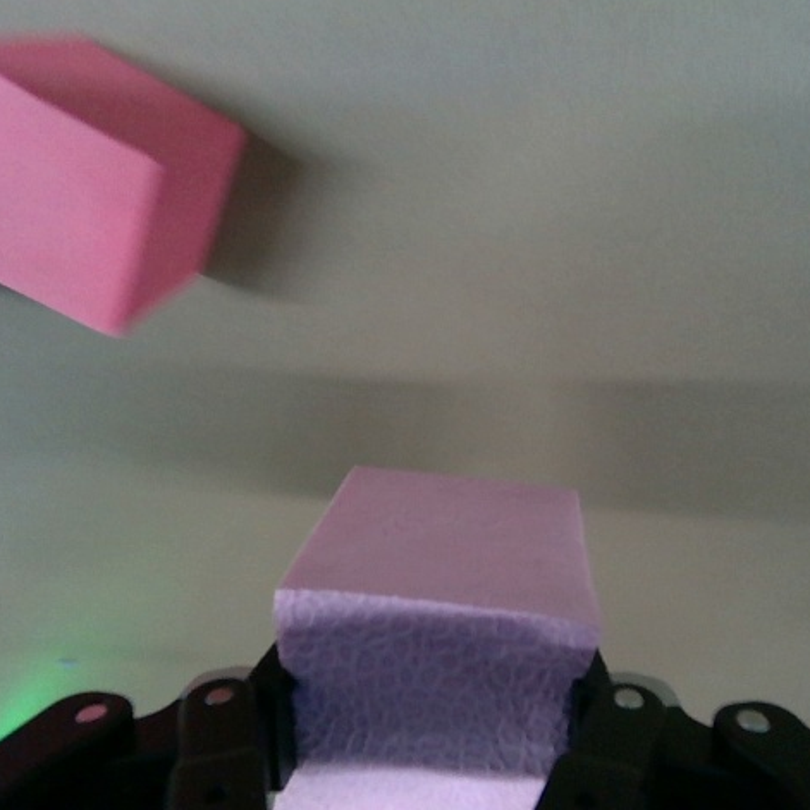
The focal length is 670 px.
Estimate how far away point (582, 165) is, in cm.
22.2
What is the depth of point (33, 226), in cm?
18.6
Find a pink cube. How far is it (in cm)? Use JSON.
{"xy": [67, 176], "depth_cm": 17.8}
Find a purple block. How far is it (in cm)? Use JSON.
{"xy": [435, 645], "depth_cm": 11.6}
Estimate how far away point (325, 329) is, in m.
0.26
